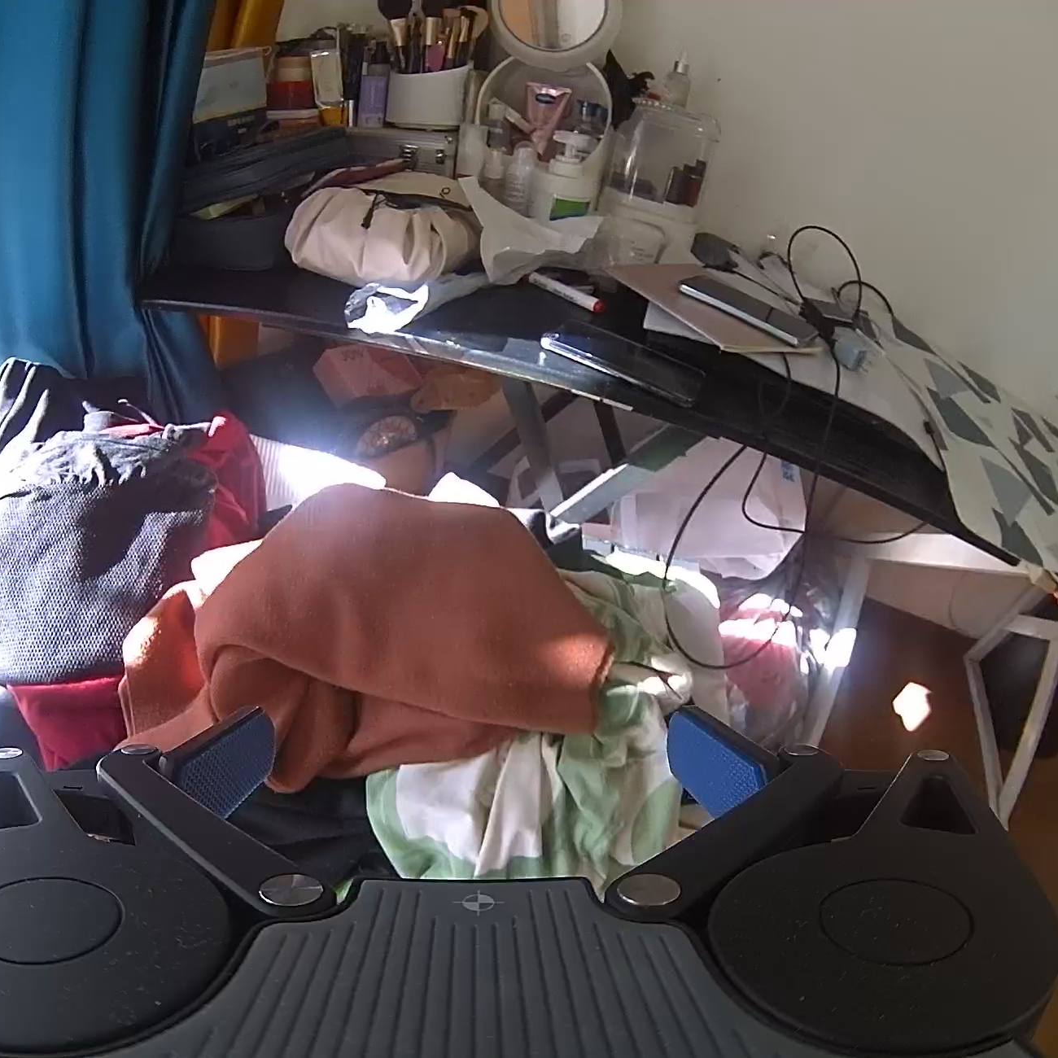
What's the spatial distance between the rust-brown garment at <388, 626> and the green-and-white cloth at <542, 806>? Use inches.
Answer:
6 in
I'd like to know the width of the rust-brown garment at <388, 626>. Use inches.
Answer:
8 in
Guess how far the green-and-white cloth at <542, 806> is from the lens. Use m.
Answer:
0.37 m
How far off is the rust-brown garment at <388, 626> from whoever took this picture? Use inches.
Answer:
15 in
